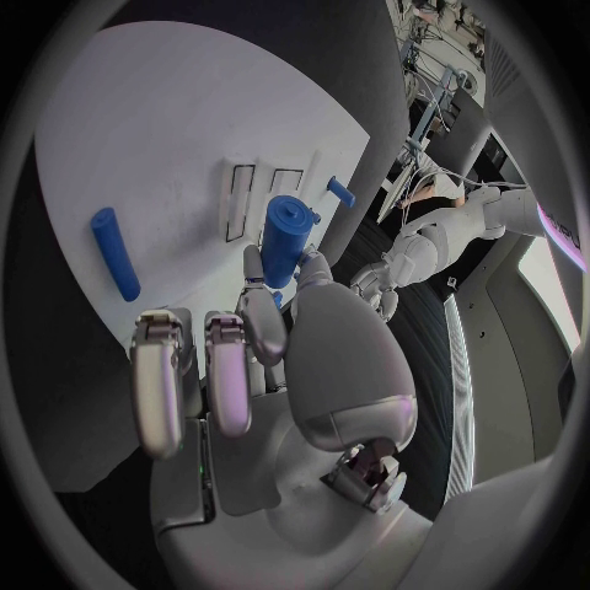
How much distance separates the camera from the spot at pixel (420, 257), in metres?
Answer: About 0.276 m from the camera.
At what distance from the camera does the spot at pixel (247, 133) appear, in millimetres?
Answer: The spot at pixel (247, 133) sits about 97 mm away.
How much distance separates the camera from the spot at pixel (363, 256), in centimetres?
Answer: The camera is 155.9 cm from the spot at pixel (363, 256).
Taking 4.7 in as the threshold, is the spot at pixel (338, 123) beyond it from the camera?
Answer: Yes
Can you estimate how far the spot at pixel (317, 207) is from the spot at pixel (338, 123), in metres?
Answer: Approximately 0.108 m.
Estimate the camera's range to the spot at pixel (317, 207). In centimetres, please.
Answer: Roughly 24.6 cm.
